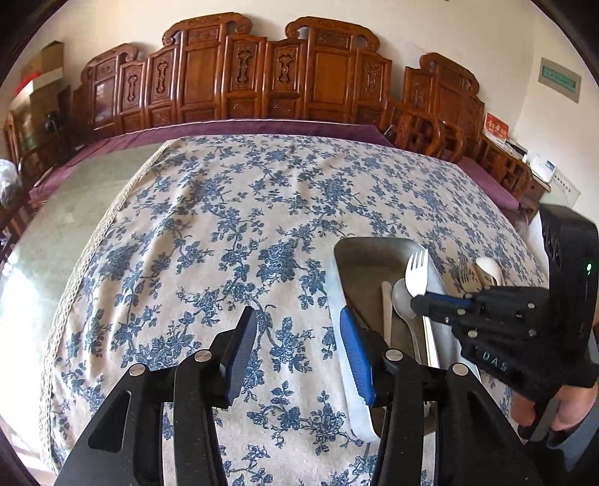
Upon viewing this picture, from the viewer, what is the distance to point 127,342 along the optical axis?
0.186 metres

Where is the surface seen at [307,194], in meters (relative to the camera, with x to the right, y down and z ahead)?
(0.014, -0.103, 0.389)

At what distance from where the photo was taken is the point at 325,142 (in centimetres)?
57.1

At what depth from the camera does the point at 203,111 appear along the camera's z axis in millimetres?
1006

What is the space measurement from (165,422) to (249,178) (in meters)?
0.400

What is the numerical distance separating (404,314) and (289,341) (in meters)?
0.133

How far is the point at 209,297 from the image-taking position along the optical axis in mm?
240

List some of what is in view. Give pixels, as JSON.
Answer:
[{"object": "metal tray", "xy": [345, 298]}]

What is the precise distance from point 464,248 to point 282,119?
1.099 metres

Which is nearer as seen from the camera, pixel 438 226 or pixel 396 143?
pixel 438 226

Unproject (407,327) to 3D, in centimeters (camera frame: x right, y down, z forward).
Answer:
(12.4, 8.4, 23.5)

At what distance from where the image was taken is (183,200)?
342 mm

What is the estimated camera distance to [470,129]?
109.3cm

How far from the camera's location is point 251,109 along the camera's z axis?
1.037 metres

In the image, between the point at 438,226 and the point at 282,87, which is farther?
the point at 282,87

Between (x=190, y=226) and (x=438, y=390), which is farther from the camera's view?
(x=190, y=226)

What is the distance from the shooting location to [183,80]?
0.876 meters

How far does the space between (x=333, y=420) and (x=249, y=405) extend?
3.02 inches
